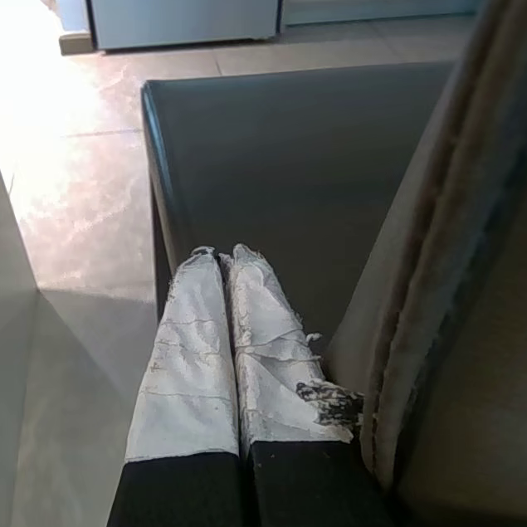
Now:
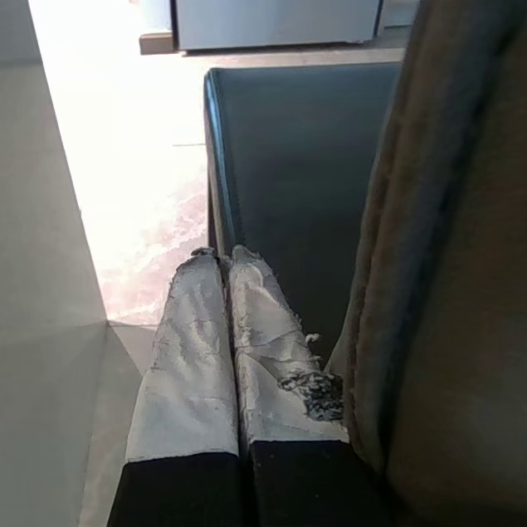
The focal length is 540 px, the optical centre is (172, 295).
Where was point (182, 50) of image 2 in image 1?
[101, 49]
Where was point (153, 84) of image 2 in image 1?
[74, 82]
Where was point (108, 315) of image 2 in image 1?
[38, 284]
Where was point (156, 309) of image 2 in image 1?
[84, 277]
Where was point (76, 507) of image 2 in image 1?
[13, 448]
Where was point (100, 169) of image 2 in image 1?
[26, 157]
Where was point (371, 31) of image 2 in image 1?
[274, 28]
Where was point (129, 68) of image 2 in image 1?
[49, 68]
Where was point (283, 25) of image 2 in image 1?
[194, 24]
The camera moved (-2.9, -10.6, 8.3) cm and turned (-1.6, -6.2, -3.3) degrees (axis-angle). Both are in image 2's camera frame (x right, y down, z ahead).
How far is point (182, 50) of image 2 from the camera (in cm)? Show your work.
Match in image 1: (101, 49)
Lens distortion: small
With the camera's turn undone = (101, 49) rotated by (1.6, 6.2, 3.3) degrees = (174, 30)
Shift in y = 30 - 50 = -20 px
Pixels from centre = 30 - 295 = -265 px
Depth = (focal length · move down - pixels from centre · move ahead) / shift = (540 · (-10.6) - (-265) · 8.3) / (-20) = (-5724 - (-2199.5)) / (-20) = -3524.5 / (-20) = 176.2 cm
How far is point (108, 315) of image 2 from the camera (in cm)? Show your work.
Match in image 1: (38, 284)
Lens distortion: small
With the camera's turn undone = (38, 284) rotated by (1.6, 6.2, 3.3) degrees = (100, 263)
Shift in y = 263 - 315 = -52 px
Pixels from centre = 263 - 295 = -32 px
Depth = (focal length · move down - pixels from centre · move ahead) / shift = (540 · (-10.6) - (-32) · 8.3) / (-52) = (-5724 - (-265.6)) / (-52) = -5458.4 / (-52) = 105.0 cm
